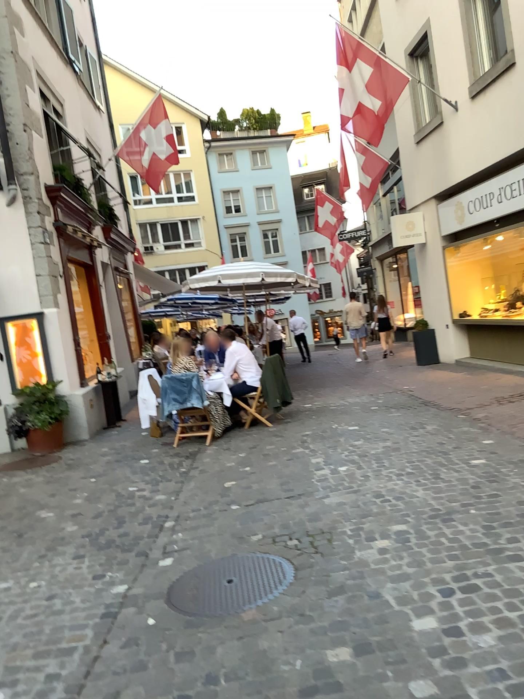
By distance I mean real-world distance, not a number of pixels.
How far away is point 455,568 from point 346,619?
0.69 meters

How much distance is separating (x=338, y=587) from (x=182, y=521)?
172 centimetres

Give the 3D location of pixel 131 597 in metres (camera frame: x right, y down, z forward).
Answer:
(-0.72, 1.43, 3.24)

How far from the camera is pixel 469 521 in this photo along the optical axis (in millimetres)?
3516

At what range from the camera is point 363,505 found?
13.3 ft

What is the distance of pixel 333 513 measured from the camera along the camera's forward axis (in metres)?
4.02

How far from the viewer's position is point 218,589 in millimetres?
3154

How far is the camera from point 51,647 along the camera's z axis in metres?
2.81

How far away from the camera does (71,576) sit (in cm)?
359

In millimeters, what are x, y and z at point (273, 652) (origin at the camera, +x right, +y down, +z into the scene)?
(52, 1331, 2492)

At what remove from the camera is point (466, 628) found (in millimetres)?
2438

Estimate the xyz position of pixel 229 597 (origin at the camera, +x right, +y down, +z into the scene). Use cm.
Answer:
(-16, 134, 305)

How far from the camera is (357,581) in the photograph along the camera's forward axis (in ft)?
9.81

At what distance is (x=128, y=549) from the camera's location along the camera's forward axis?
395cm
